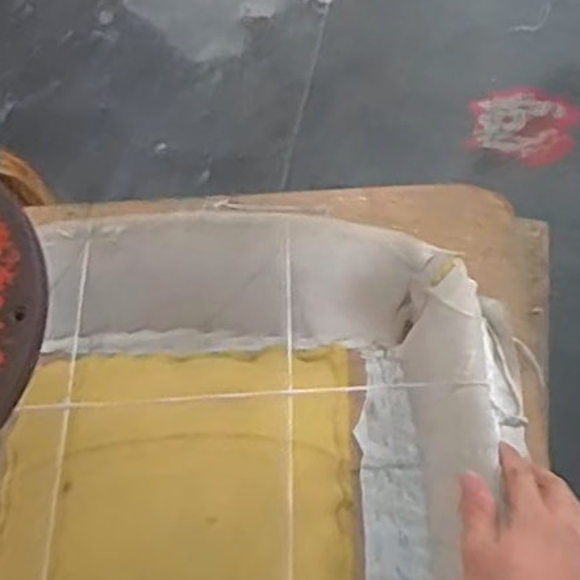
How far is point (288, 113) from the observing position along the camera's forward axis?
2155mm

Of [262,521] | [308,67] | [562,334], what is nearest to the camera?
[262,521]

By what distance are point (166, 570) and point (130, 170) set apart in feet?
5.34

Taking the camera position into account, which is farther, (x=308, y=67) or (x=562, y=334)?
(x=308, y=67)

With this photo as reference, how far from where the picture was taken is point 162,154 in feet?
7.07

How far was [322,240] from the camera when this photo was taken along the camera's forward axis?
0.70 meters

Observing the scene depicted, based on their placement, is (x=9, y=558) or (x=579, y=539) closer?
(x=579, y=539)

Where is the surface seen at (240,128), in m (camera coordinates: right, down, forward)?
(-0.125, -0.430, 2.143)

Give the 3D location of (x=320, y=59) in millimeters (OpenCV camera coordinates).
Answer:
(92, -644, 2230)

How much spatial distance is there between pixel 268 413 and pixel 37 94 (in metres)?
1.88

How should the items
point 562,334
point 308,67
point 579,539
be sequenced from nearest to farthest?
point 579,539 → point 562,334 → point 308,67

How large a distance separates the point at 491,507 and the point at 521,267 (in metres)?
1.27

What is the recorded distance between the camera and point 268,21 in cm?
233.8

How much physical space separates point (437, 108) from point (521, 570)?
1.74 m

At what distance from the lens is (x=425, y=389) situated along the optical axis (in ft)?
2.16

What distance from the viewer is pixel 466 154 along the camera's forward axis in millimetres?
2047

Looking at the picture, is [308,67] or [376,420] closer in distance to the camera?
[376,420]

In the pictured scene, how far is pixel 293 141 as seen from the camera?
2120 millimetres

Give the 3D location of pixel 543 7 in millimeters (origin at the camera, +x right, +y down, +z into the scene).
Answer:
(733, -812, 2216)

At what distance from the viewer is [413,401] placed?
68.5cm

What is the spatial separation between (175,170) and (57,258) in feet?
4.73

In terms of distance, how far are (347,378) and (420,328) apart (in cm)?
7.9

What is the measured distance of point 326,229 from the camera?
2.275 feet
